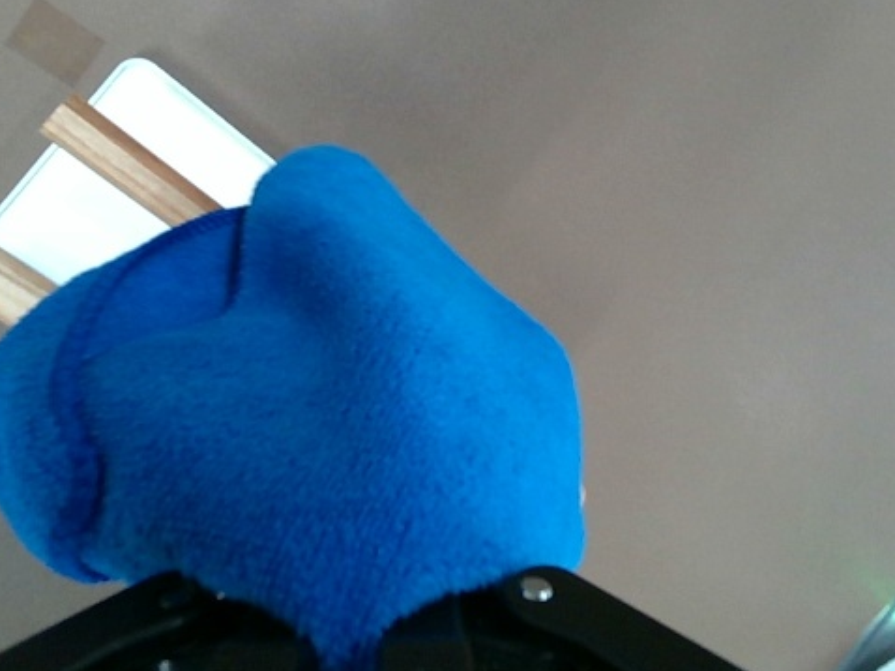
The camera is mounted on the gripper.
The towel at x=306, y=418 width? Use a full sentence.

The width of the towel at x=306, y=418 is 0.092 m.

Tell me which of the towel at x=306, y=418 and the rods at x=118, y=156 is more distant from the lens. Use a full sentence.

Checking the towel at x=306, y=418 against the rods at x=118, y=156, the farther from the camera turns out to be the rods.

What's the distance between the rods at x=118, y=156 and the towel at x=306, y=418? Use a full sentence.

The actual distance between the rods at x=118, y=156 and the towel at x=306, y=418 is close to 0.133 m.

